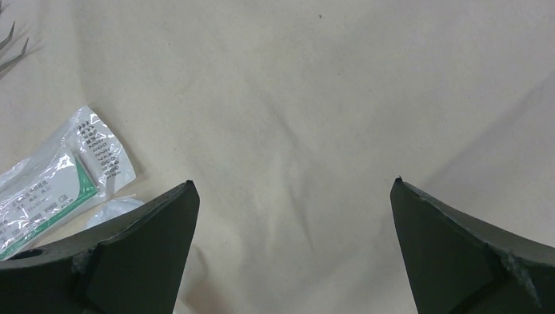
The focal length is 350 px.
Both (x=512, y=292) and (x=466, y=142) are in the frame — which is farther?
(x=466, y=142)

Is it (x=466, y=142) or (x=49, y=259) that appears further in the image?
(x=466, y=142)

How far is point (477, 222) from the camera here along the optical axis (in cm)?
9.4

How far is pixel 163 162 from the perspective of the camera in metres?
0.240

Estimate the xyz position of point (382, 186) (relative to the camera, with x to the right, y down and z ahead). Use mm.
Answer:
(74, 21, 239)

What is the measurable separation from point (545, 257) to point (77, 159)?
254 mm

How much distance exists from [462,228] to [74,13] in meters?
0.266

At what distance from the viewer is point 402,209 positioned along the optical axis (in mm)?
133

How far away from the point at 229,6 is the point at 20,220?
0.658ft

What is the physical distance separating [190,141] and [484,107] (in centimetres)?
20.9

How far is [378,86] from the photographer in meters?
0.238

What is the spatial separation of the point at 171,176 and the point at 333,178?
11.1cm

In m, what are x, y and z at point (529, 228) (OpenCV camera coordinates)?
(0.182, 0.052, 0.239)

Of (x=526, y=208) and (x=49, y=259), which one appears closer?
(x=49, y=259)

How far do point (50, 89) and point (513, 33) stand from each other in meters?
0.326

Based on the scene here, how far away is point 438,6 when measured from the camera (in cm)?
23.7

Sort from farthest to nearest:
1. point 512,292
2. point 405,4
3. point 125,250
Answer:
point 405,4 → point 125,250 → point 512,292

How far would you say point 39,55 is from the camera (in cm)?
24.0

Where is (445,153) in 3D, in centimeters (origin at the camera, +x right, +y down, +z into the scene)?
(11.9, -0.2, 23.8)

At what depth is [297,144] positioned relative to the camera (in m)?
0.239

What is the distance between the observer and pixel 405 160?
0.784ft

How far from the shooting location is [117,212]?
0.232 m

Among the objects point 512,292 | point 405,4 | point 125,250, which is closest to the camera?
point 512,292
